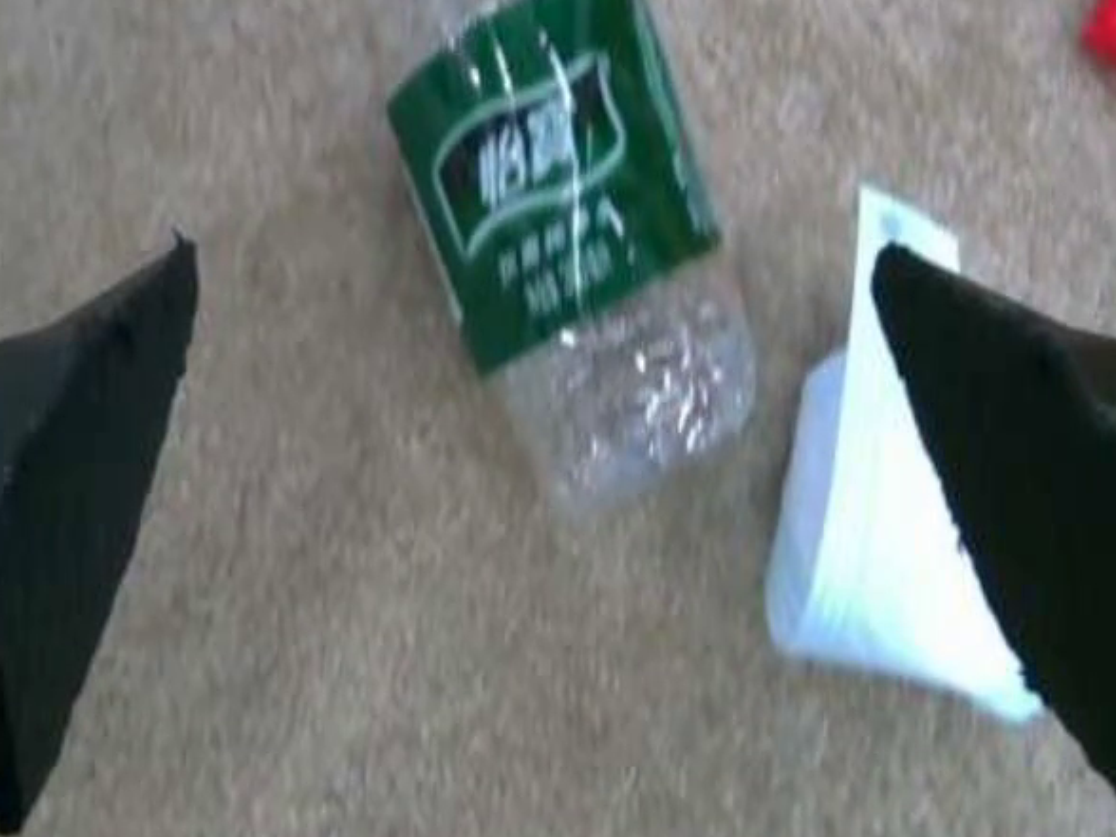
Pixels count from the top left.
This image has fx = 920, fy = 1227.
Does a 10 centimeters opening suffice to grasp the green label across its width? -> Yes
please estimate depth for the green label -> 19.7 centimeters
